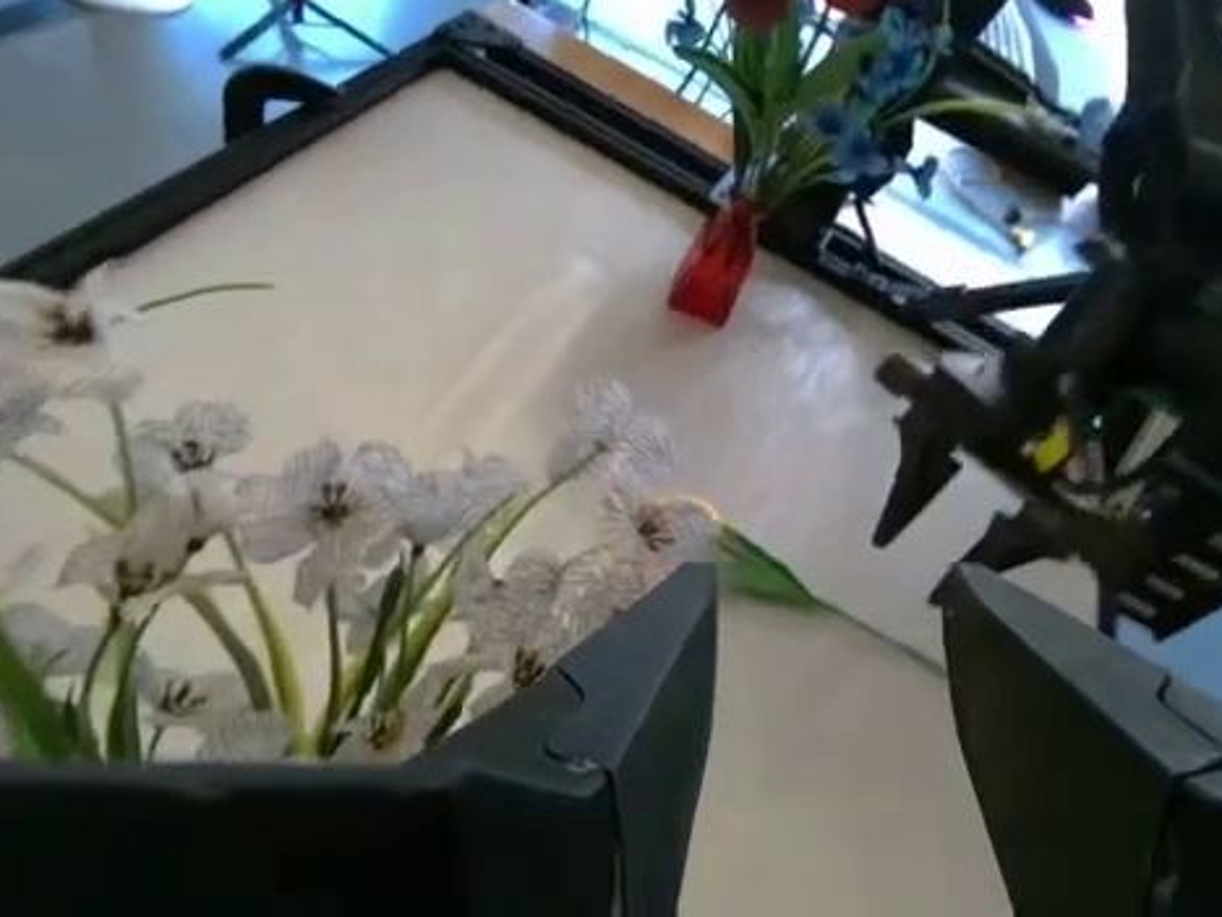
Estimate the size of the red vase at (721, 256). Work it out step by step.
Actual size ≈ 10.3 cm
Endpoints: (692, 315), (748, 203)
Size in pixels = √((748 - 692)² + (315 - 203)²) = 125 px
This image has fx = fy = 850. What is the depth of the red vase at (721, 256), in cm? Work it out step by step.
Distance = focal length × actual size / size in pixels = 850 × 10.3 / 125 = 70.0 cm
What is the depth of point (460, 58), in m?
0.775
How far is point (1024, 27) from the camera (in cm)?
122.9
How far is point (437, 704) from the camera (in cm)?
18.6
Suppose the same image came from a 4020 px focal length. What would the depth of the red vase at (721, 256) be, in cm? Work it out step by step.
Distance = focal length × actual size / size in pixels = 4020 × 10.3 / 125 = 331.2 cm
